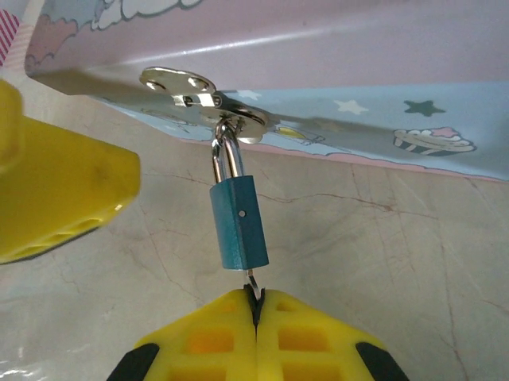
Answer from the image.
Input: Length of the padlock @ (239, 228) (longest side)?
(A) 3.9 cm
(B) 7.9 cm
Output: (A) 3.9 cm
Input: In this picture, how far from the camera is the padlock @ (239, 228)?
(A) 4.9 cm
(B) 8.0 cm
Output: (B) 8.0 cm
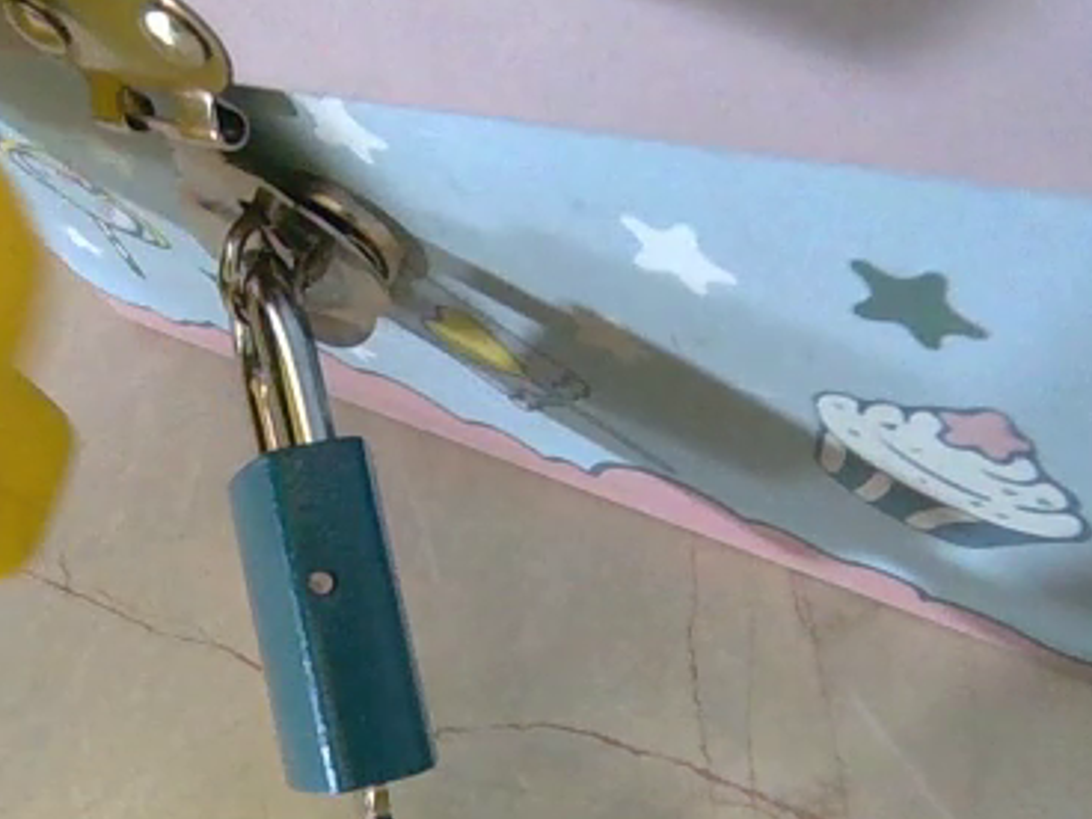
Input: Length of the small teal padlock @ (318, 568) (longest side)?
(A) 2.6 cm
(B) 4.2 cm
Output: (B) 4.2 cm
Input: In this picture, how far from the camera is the small teal padlock @ (318, 568)?
(A) 13.0 cm
(B) 8.2 cm
Output: (B) 8.2 cm
